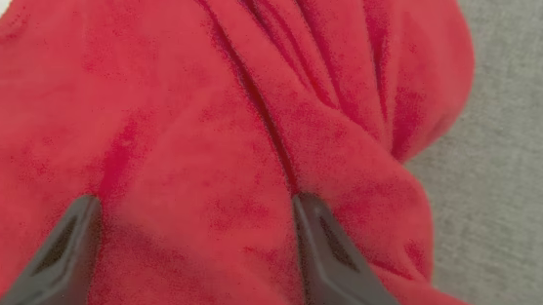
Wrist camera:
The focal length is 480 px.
What's the camera's distance to the spot at pixel 492,162?
[1] 19.9 cm
[2] 12.3 cm
=> [2]
What's the camera's distance to the spot at pixel 438,155?
[1] 12.2 cm
[2] 6.0 cm
=> [1]
What's the camera's distance to the spot at pixel 520,25?
[1] 8.8 cm
[2] 23.8 cm
[3] 14.5 cm
=> [3]
What's the camera's distance to the spot at pixel 534,226?
[1] 11.6 cm
[2] 3.0 cm
[3] 5.9 cm
[4] 1.6 cm
=> [1]
What's the camera's distance to the spot at pixel 518,213?
[1] 11.7 cm
[2] 3.4 cm
[3] 5.2 cm
[4] 7.8 cm
=> [1]
What's the camera's distance to the spot at pixel 460,175?
[1] 12.0 cm
[2] 6.7 cm
=> [1]
For the log: distance between the spot at pixel 455,258 and the spot at pixel 438,155?
=> 2.6 cm
